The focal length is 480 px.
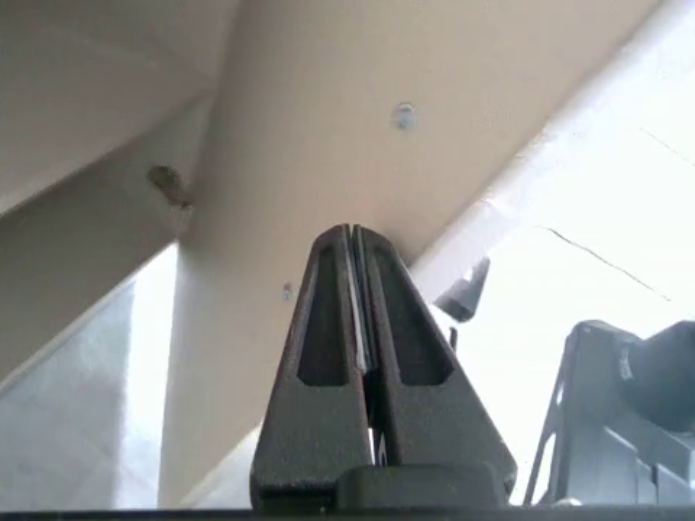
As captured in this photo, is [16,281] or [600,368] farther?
[16,281]

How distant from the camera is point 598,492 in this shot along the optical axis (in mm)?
341

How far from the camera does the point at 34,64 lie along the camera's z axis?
40.6 cm

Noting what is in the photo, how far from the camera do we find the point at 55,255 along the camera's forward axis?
2.018 feet

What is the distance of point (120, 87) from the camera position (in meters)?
0.440

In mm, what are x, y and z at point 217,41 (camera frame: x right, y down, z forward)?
(-132, -223, 472)

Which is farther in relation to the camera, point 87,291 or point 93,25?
point 87,291

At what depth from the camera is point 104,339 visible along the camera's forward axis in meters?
0.717

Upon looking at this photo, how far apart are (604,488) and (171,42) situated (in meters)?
0.553

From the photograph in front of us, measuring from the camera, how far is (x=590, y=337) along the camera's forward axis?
17.04 inches

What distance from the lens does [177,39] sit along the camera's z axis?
1.565ft

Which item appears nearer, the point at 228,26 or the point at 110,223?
the point at 228,26

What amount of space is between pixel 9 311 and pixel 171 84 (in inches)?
13.77

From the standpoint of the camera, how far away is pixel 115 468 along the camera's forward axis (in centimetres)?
62.9

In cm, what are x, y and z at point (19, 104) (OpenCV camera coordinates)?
(-27.4, -13.0, 37.5)

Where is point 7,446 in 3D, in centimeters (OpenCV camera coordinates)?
(-44.7, 24.5, 58.4)

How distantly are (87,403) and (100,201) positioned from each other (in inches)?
11.65

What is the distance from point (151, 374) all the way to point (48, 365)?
0.479 ft

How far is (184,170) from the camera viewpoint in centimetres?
60.2

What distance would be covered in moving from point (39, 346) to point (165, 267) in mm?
290

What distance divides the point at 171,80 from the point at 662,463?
559mm
